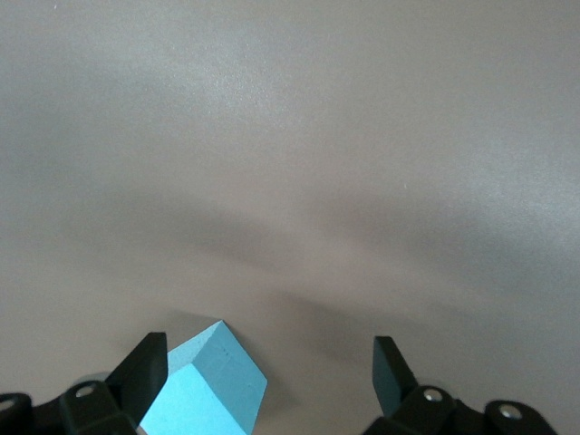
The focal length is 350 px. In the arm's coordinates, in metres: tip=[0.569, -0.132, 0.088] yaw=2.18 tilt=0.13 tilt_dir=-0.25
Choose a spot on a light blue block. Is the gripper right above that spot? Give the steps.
Light blue block: pixel (212, 393)
Spot straight below the gripper: (291, 284)
Error right in the image ≈ -0.044 m
Error up in the image ≈ -0.050 m
Image right, in the arm's axes = (cos(yaw), sin(yaw)) = (cos(2.18), sin(2.18)) = (-0.572, 0.820)
Image up, in the arm's axes = (-sin(yaw), cos(yaw)) = (-0.820, -0.572)
Move = error right * image right + error up * image up = -0.044 * (-0.572, 0.820) + (-0.050) * (-0.820, -0.572) = (0.066, -0.007) m
Target = tip + move = (0.569, -0.132) + (0.066, -0.007) = (0.635, -0.139) m
Distance to move = sqrt(0.066^2 + (-0.007)^2) = 0.066 m
Lined up (within 0.02 m)? 0.066 >= 0.02, so no
